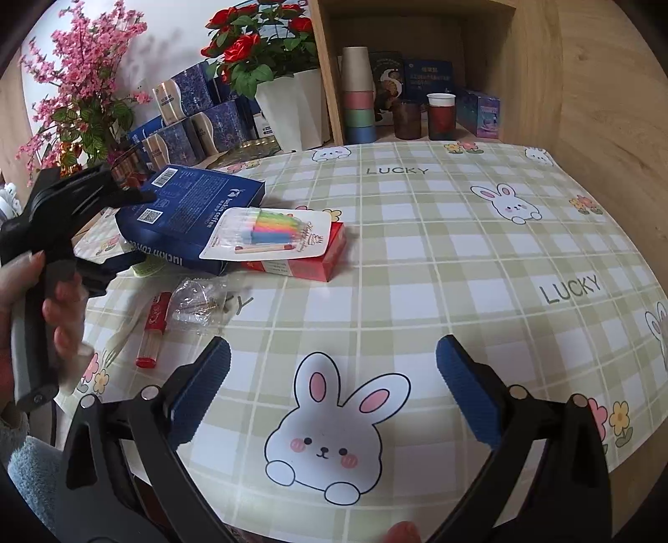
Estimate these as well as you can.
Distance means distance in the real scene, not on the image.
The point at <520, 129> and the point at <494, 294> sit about 49 centimeters from each other.
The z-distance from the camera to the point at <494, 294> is 18 centimeters.
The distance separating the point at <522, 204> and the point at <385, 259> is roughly 21 centimeters.
